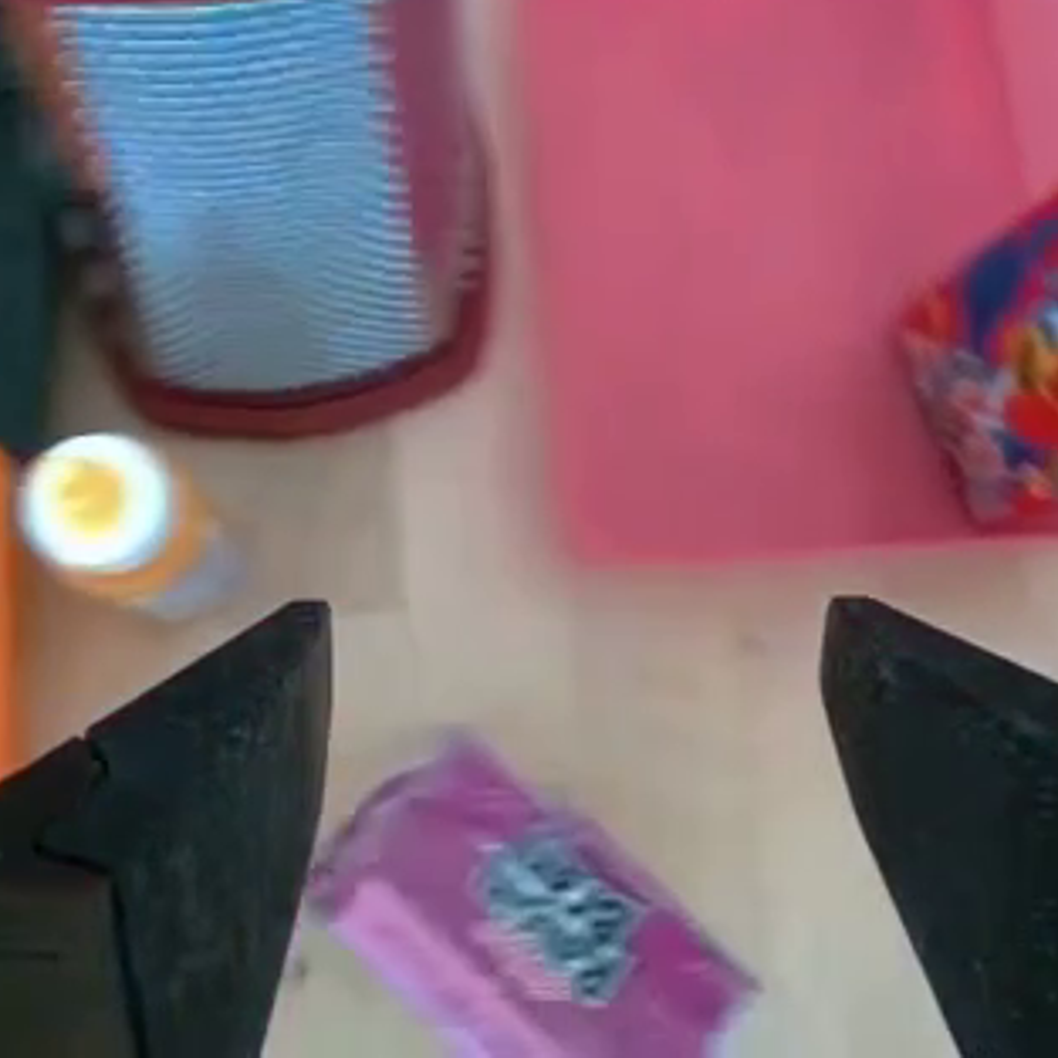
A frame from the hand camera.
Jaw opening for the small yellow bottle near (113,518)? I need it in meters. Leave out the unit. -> 0.035
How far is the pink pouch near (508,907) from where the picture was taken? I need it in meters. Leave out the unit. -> 0.189
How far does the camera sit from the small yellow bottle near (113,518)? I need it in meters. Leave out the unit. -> 0.221
